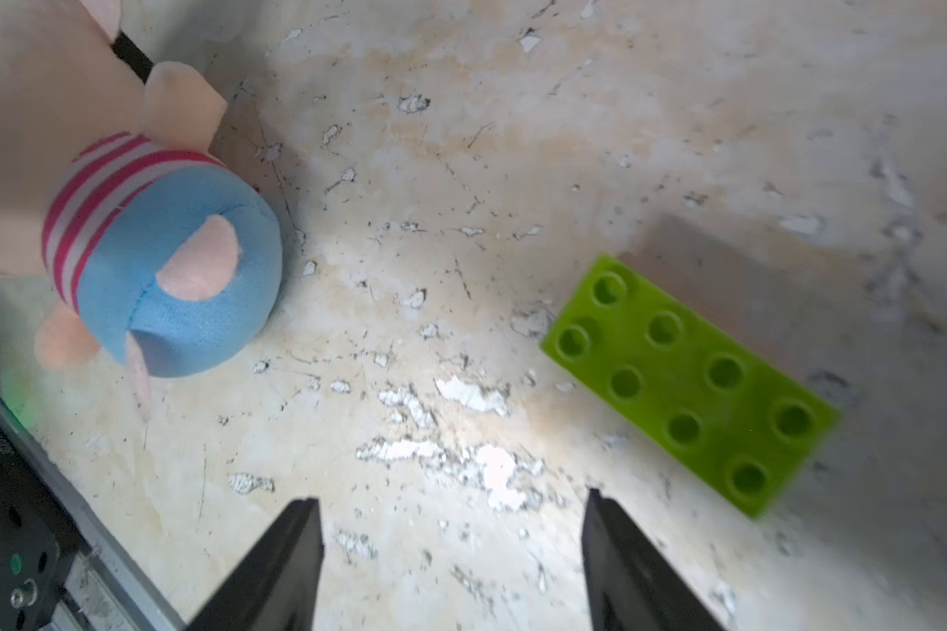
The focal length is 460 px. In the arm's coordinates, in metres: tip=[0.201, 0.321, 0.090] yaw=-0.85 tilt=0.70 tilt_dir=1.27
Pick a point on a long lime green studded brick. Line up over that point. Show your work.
Long lime green studded brick: at (734, 419)
Going straight down, the gripper lands at: (525, 440)
Error right in the image ≈ 0.059 m
Error up in the image ≈ 0.019 m
Image right, in the arm's axes = (cos(yaw), sin(yaw)) = (cos(-0.85), sin(-0.85)) = (0.660, -0.751)
Image up, in the arm's axes = (-sin(yaw), cos(yaw)) = (0.751, 0.660)
Move = error right × image right + error up × image up = 0.059 × (0.660, -0.751) + 0.019 × (0.751, 0.660) = (0.053, -0.032) m
Target = tip + move = (0.201, 0.321) + (0.053, -0.032) = (0.254, 0.289) m
Length of the move = √(0.053² + (-0.032)²) = 0.062 m
Already lined up (within 0.02 m)? 0.062 ≥ 0.02, so no
